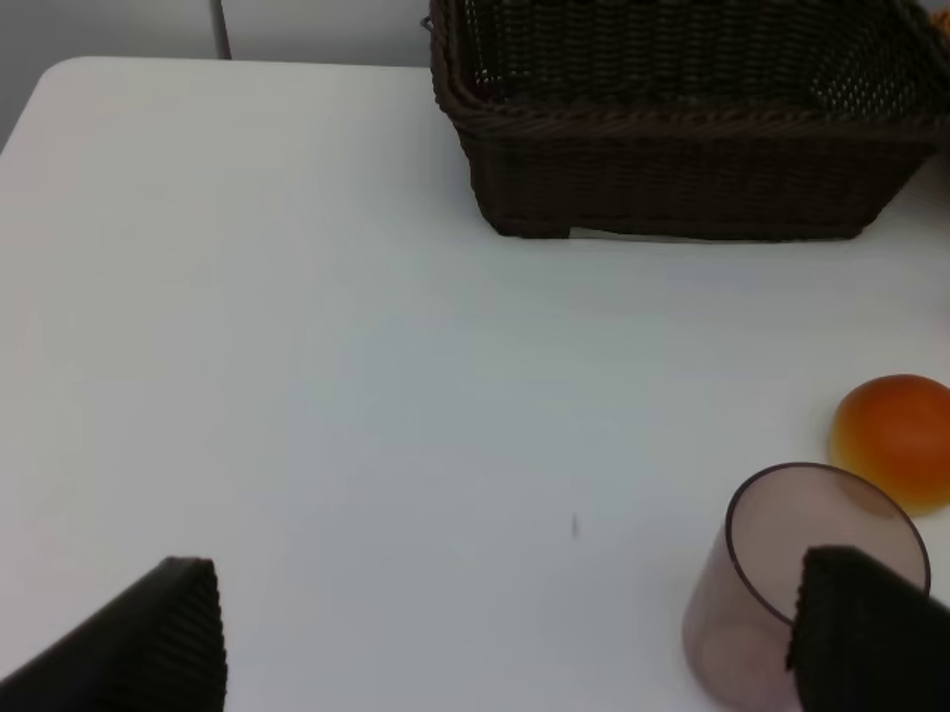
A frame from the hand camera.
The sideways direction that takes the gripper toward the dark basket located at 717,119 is right.
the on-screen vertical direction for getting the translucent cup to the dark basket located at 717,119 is up
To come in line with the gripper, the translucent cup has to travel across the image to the left.
